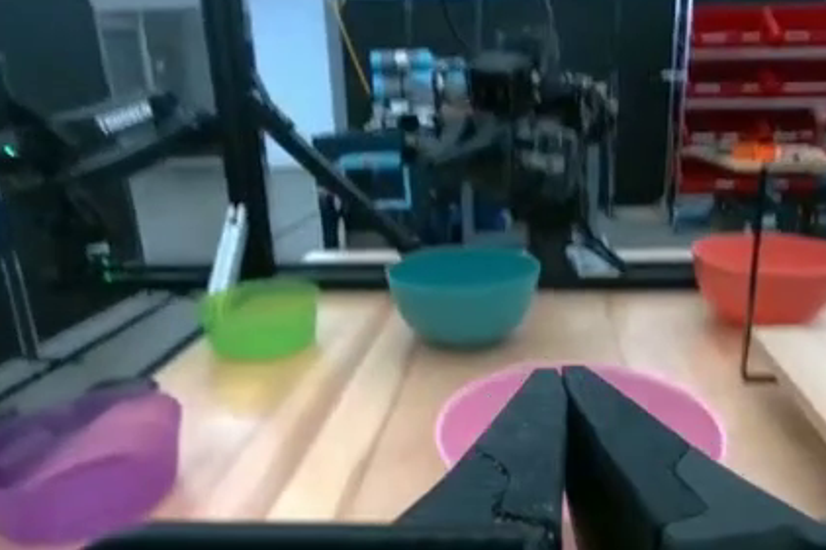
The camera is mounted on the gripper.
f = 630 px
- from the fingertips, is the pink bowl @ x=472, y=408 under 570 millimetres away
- yes
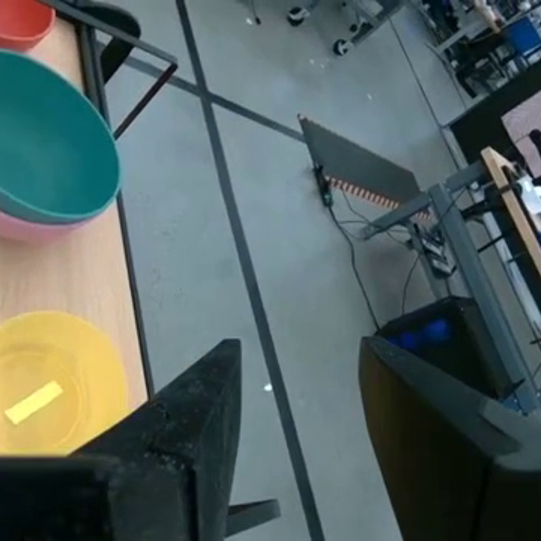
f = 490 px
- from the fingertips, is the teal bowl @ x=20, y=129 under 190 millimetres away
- no
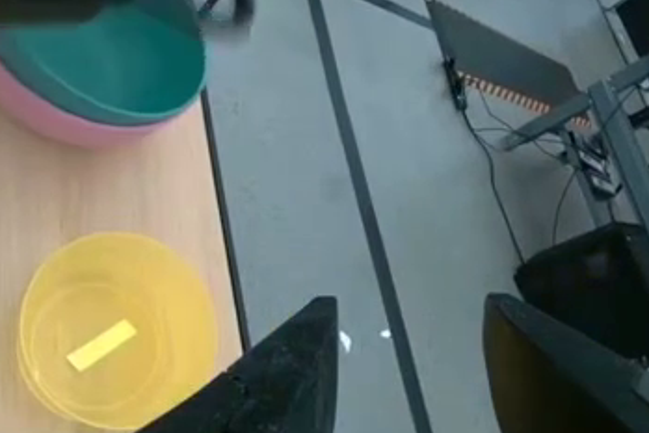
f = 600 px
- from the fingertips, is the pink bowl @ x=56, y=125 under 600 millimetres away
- yes
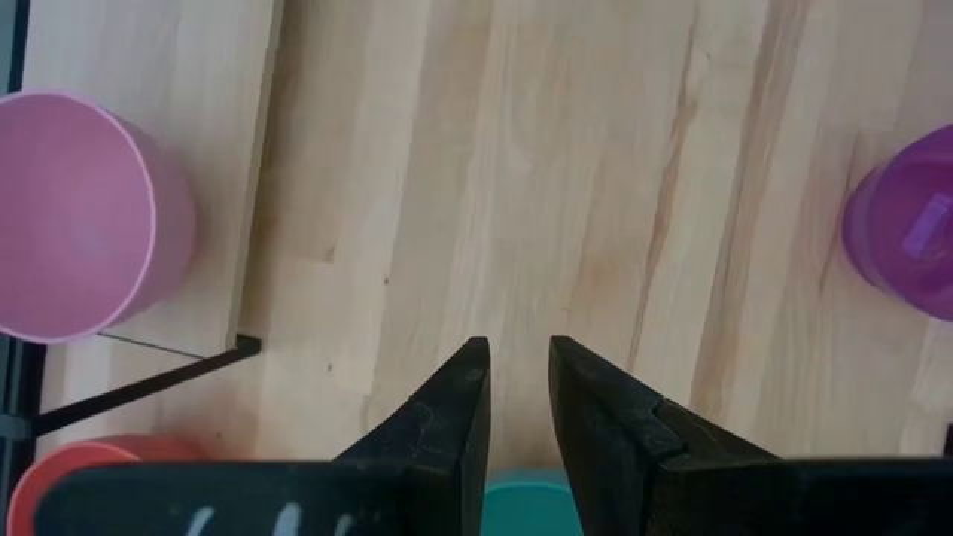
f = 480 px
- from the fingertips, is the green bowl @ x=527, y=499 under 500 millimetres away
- yes
